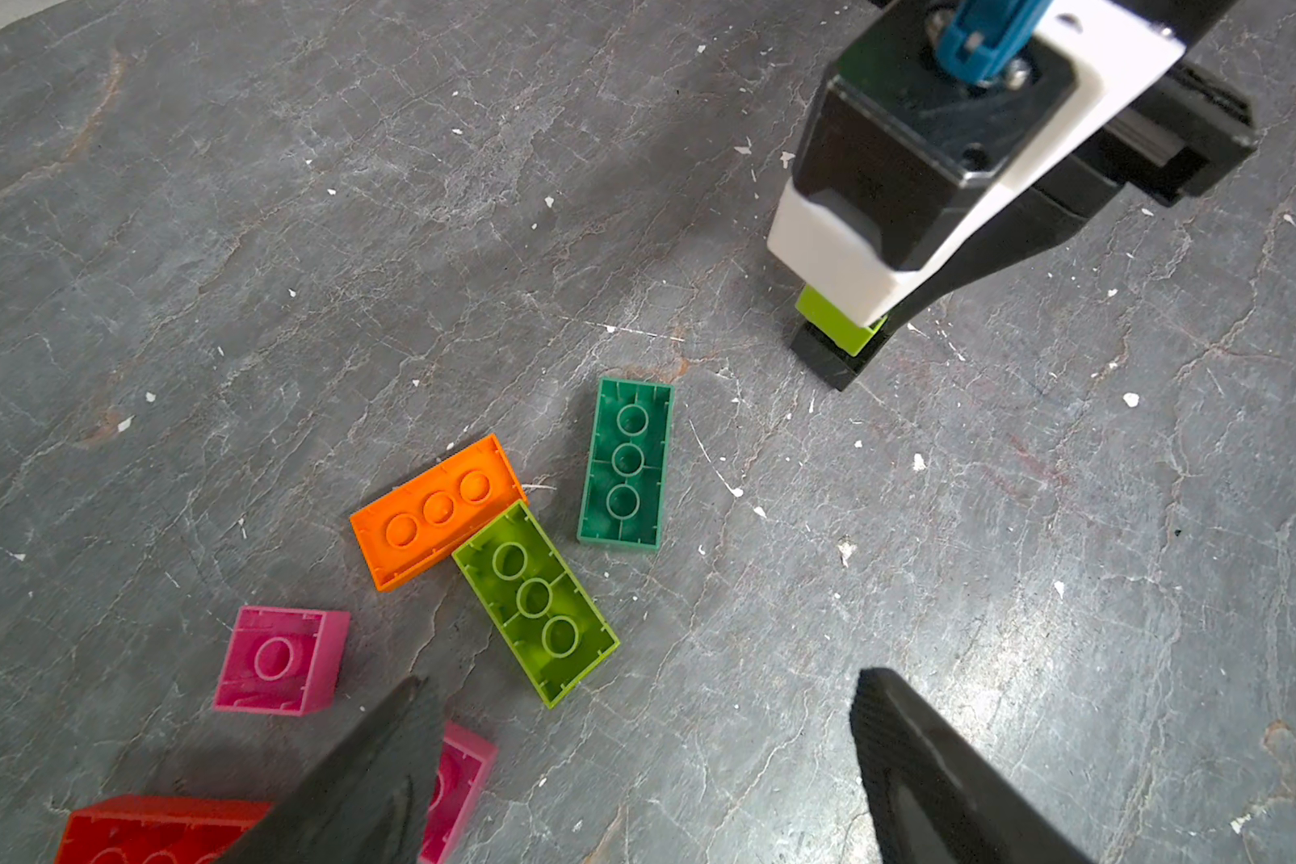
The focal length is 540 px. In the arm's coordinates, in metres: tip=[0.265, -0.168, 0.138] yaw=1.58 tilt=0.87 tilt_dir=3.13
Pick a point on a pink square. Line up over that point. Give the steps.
Pink square: at (287, 644)
Spot straight below the gripper: (642, 676)
Gap right in the image ~ -0.127 m
Gap up in the image ~ 0.011 m
Image right, in the arm's axes = (cos(yaw), sin(yaw)) = (cos(1.58), sin(1.58)) = (-0.009, 1.000)
Image up, in the arm's axes = (-sin(yaw), cos(yaw)) = (-1.000, -0.009)
Move = gap right * image right + gap up * image up = -0.127 * (-0.009, 1.000) + 0.011 * (-1.000, -0.009) = (-0.010, -0.127) m
New position = tip + move = (0.265, -0.168) + (-0.010, -0.127) = (0.255, -0.295) m
Length of the move = sqrt((-0.010)**2 + (-0.127)**2) = 0.127 m
Lined up to begin with (within 0.02 m)? 0.127 >= 0.02, so no
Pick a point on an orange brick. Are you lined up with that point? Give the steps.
Orange brick: at (427, 517)
Spot straight below the gripper: (642, 676)
Gap right in the image ~ -0.086 m
Gap up in the image ~ 0.056 m
Image right, in the arm's axes = (cos(yaw), sin(yaw)) = (cos(1.58), sin(1.58)) = (-0.009, 1.000)
Image up, in the arm's axes = (-sin(yaw), cos(yaw)) = (-1.000, -0.009)
Move = gap right * image right + gap up * image up = -0.086 * (-0.009, 1.000) + 0.056 * (-1.000, -0.009) = (-0.055, -0.087) m
New position = tip + move = (0.265, -0.168) + (-0.055, -0.087) = (0.210, -0.255) m
Length of the move = sqrt((-0.055)**2 + (-0.087)**2) = 0.103 m
Lined up (within 0.02 m)? 0.103 >= 0.02, so no
